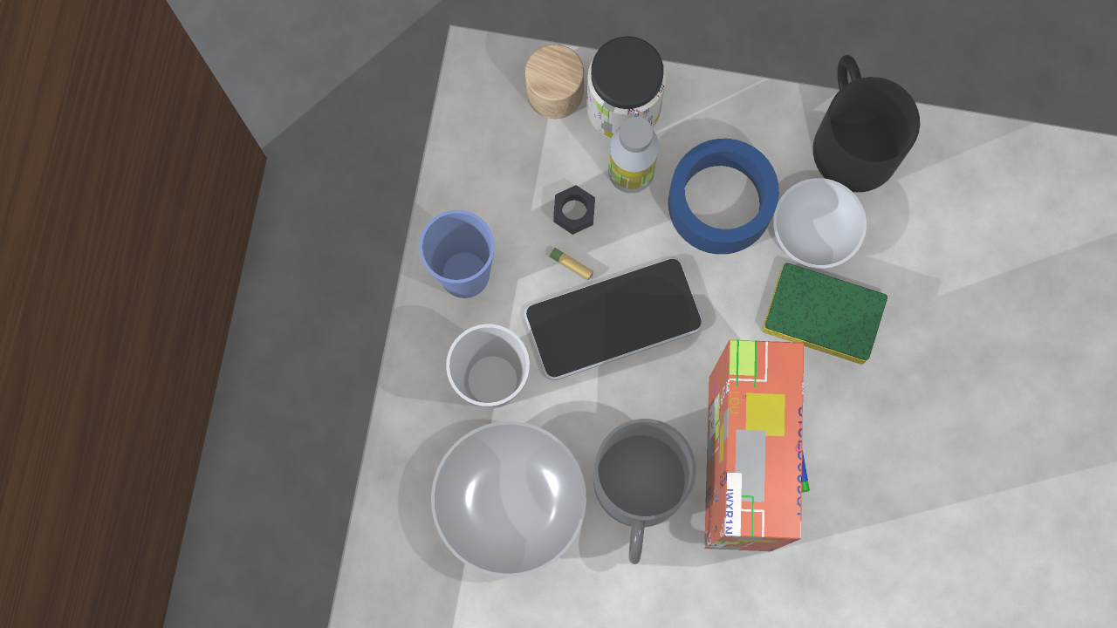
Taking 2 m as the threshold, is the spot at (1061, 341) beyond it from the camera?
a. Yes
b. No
b. No
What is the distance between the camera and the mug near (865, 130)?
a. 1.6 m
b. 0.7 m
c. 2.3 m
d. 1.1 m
a. 1.6 m
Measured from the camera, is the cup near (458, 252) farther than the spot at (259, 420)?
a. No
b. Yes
a. No
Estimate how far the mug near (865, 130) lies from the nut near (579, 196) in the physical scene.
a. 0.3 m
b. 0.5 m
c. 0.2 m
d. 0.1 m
a. 0.3 m
